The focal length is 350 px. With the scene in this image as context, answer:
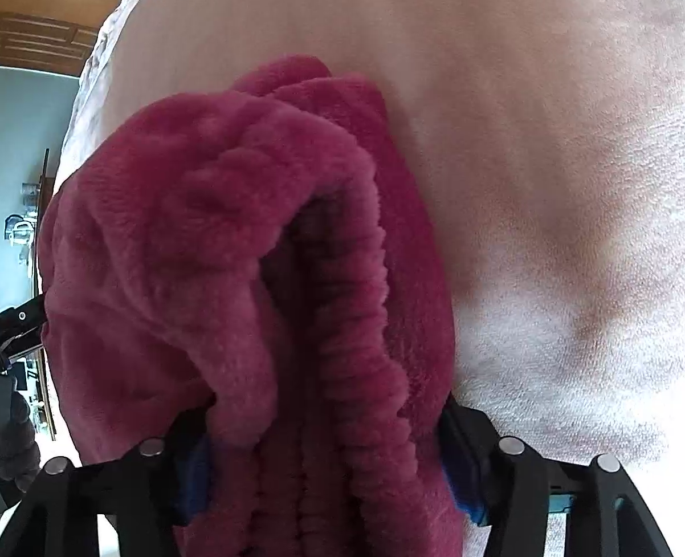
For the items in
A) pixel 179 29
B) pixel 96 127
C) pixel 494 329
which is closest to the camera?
pixel 494 329

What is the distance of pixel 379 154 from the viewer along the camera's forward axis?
9.5 cm

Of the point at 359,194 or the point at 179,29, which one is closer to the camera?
the point at 359,194

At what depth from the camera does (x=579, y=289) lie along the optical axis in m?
0.075

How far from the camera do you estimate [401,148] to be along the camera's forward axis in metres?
0.106

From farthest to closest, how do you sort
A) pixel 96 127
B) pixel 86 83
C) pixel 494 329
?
1. pixel 86 83
2. pixel 96 127
3. pixel 494 329

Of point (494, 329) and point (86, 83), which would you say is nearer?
point (494, 329)

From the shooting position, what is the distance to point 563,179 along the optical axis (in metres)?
0.077

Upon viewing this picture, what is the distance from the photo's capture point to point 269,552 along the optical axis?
69mm

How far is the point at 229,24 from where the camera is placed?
6.69 inches

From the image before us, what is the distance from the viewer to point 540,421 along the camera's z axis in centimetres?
8.2

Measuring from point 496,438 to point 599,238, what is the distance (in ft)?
0.191

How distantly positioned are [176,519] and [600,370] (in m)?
0.111

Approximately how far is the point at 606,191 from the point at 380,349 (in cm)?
7.3

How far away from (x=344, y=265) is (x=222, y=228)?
3.0 cm

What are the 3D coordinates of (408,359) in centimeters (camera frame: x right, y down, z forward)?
(1.8, 2.1, 9.0)

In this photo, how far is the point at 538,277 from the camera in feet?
0.269

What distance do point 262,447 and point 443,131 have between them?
104 mm

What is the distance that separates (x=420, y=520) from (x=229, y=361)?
61mm

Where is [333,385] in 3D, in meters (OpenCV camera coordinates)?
(-0.002, 0.025, 0.081)

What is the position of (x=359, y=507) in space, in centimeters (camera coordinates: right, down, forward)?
(0.5, 5.8, 7.5)

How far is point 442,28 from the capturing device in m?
0.094
